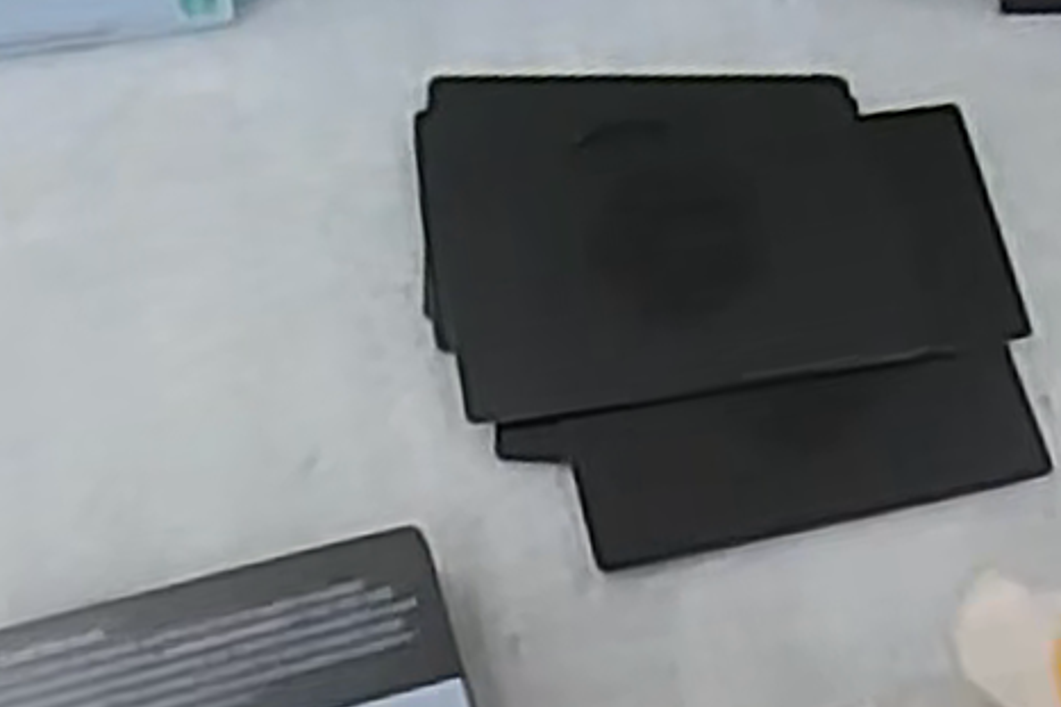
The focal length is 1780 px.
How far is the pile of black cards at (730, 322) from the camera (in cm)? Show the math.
Edges: (430, 322), (1030, 322)
True span ~ 11.4 cm
Span in the image = 1030 - 430 = 600 px
Depth = focal length * true span / span in the image = 1780 * 11.4 / 600 = 33.8 cm
